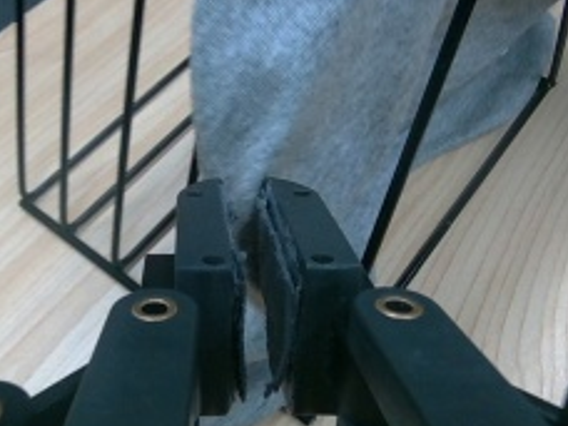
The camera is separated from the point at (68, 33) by 18.5 cm.
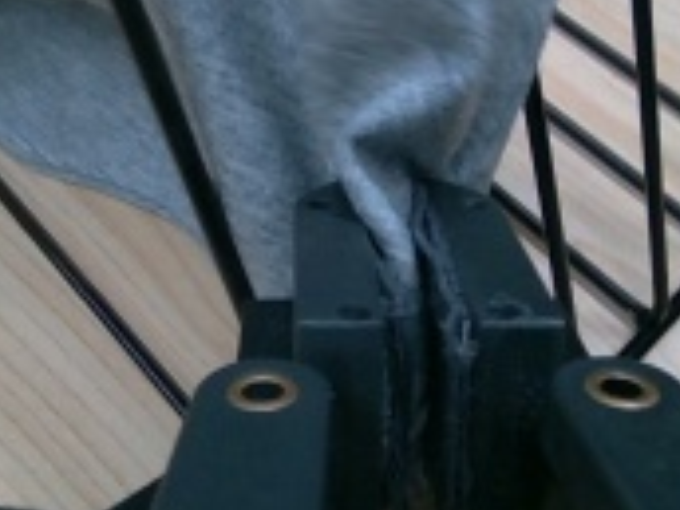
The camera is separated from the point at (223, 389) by 7.0 cm.
